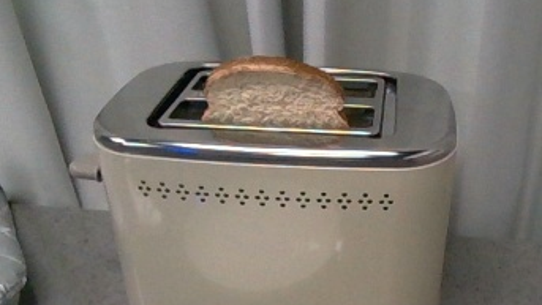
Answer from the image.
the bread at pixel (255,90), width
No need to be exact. Around 46 mm.
